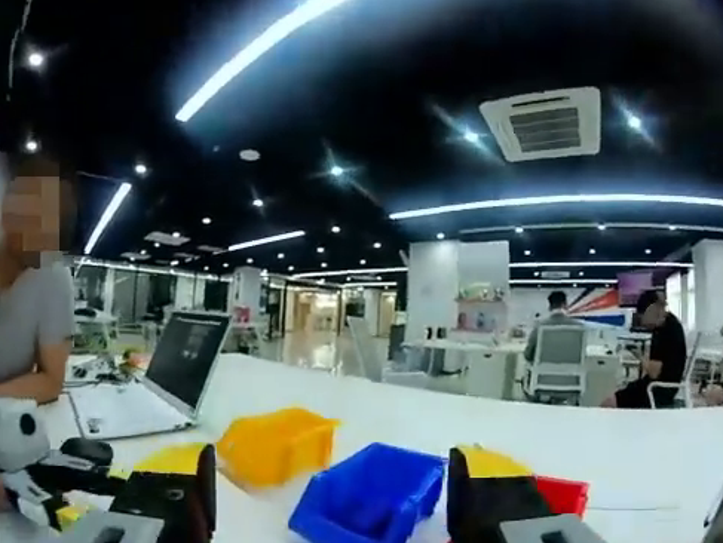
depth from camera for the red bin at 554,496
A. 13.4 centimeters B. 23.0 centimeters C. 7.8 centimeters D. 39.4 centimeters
B
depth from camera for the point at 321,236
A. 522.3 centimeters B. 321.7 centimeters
A
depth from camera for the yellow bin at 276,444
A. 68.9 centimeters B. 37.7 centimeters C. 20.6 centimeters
B
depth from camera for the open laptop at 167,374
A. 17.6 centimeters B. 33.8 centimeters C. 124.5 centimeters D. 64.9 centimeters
D
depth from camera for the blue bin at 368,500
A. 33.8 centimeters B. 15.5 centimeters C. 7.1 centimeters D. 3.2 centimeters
A
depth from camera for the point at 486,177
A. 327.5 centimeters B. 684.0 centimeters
A
